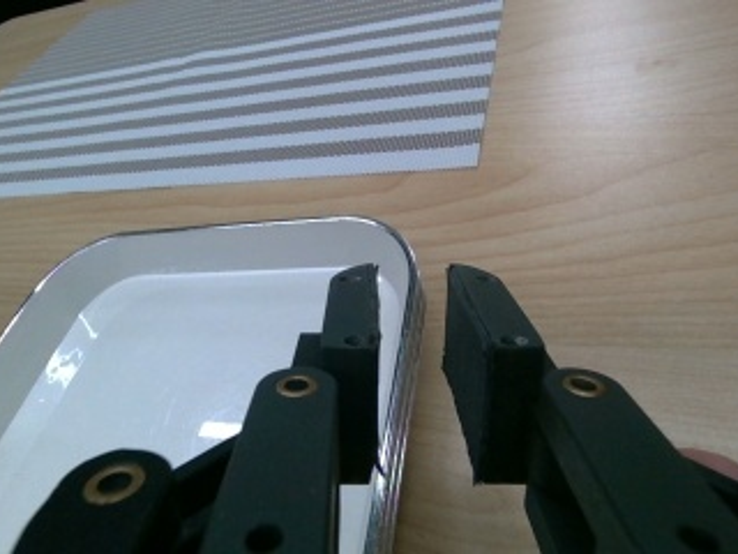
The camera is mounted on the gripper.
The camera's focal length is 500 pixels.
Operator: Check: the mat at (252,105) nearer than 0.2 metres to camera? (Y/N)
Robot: N
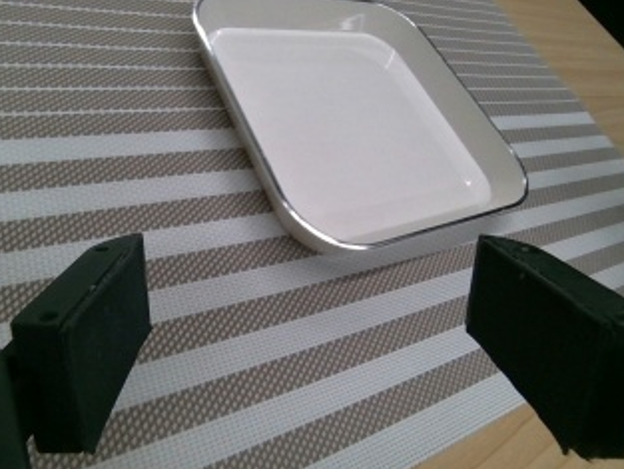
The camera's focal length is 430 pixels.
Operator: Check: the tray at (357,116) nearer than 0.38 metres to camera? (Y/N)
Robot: Y
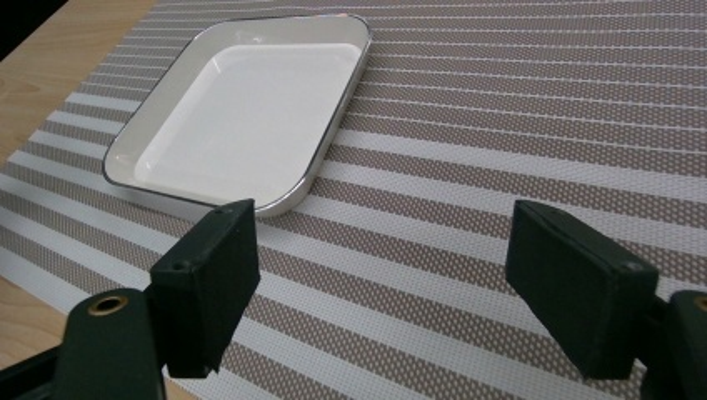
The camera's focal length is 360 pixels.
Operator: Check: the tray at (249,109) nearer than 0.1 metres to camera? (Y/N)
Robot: N
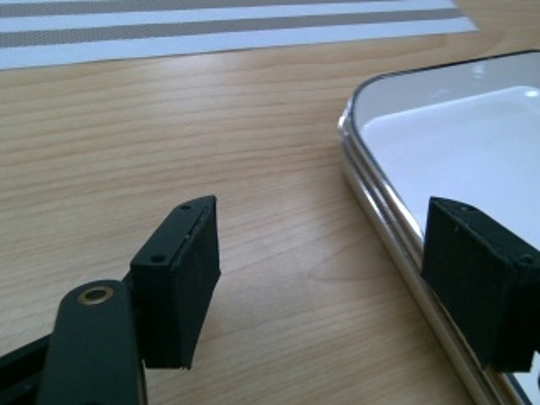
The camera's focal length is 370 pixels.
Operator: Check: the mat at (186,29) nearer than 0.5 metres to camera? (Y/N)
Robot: Y
